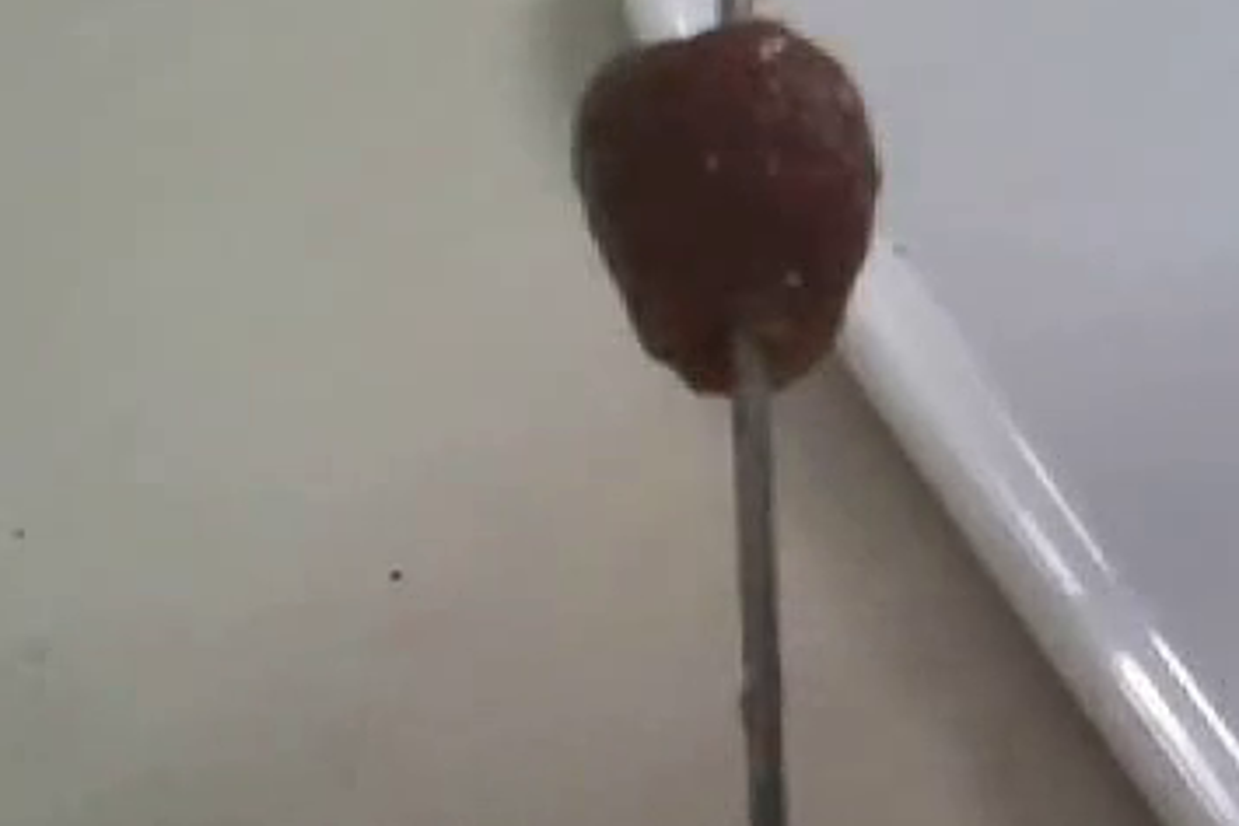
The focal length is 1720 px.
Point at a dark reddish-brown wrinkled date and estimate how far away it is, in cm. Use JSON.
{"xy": [726, 152], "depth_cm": 10.9}
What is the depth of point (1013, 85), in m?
0.28
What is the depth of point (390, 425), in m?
0.26
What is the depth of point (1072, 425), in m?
0.26
